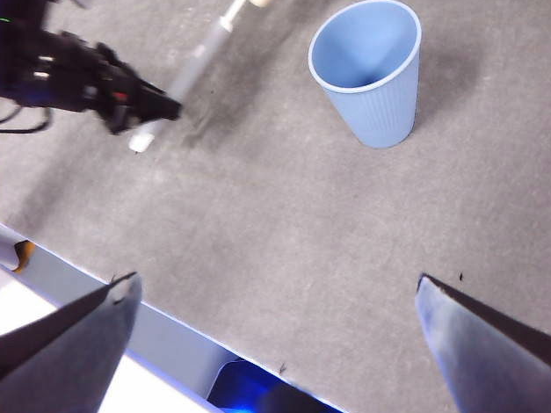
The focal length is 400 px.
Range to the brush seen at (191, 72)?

Roughly 51.2 centimeters.

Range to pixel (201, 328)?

Roughly 37.9 centimeters.

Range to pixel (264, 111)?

Roughly 44.3 centimeters.

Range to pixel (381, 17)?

Roughly 30.6 centimeters.

